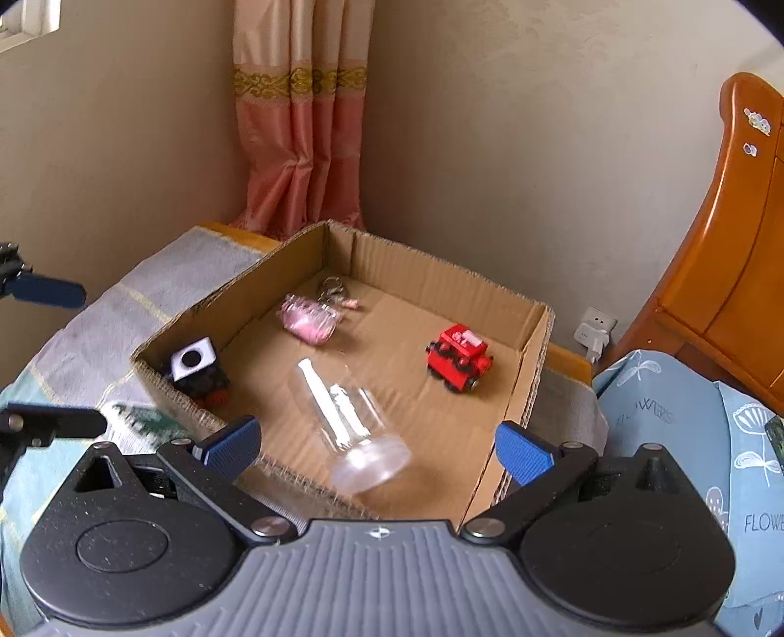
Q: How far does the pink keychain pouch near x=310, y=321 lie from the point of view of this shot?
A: 315 mm, roughly.
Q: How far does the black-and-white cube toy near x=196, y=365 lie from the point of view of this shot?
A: 237 mm, roughly.
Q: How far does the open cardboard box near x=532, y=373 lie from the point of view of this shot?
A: 260 mm, roughly.
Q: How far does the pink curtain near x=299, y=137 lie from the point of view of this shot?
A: 571 mm, roughly.
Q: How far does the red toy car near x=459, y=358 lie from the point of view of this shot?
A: 296 mm, roughly.
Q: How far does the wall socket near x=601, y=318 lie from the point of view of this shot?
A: 801 mm, roughly.
